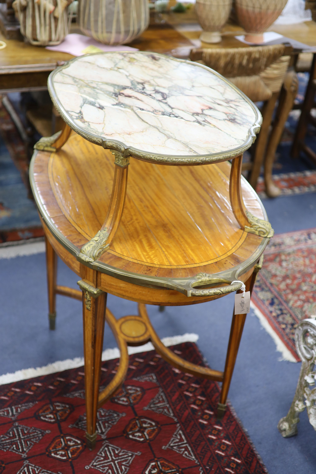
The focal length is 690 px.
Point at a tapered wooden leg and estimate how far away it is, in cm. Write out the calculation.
Location: (92, 356)
Opposite edges: (91, 449), (94, 296)
Apparent span = √((94 − 91)² + (449 − 296)²) = 153 px
True span ≈ 39.5 cm
Depth = focal length × true span ÷ apparent span = 690 × 39.5 ÷ 153 = 178.1 cm
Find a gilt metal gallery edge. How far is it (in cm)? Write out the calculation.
Location: (156, 155)
Opposite edges: (57, 110), (252, 140)
Apparent span = √((252 − 57)² + (140 − 110)²) = 197 px
True span ≈ 44.7 cm
Depth = focal length × true span ÷ apparent span = 690 × 44.7 ÷ 197 = 156.6 cm
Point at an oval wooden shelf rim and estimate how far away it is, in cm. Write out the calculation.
Location: (149, 217)
Opposite edges: (32, 183), (265, 244)
Apparent span = √((265 − 32)² + (244 − 183)²) = 241 px
True span ≈ 62.4 cm
Depth = focal length × true span ÷ apparent span = 690 × 62.4 ÷ 241 = 178.7 cm
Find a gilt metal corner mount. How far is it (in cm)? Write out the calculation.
Location: (258, 226)
Opposite edges: (246, 214), (273, 236)
Apparent span = √((273 − 246)² + (236 − 214)²) = 35 px
True span ≈ 8.7 cm
Depth = focal length × true span ÷ apparent span = 690 × 8.7 ÷ 35 = 171.5 cm
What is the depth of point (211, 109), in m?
1.76
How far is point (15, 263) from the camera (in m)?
2.63
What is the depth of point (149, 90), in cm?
182.3
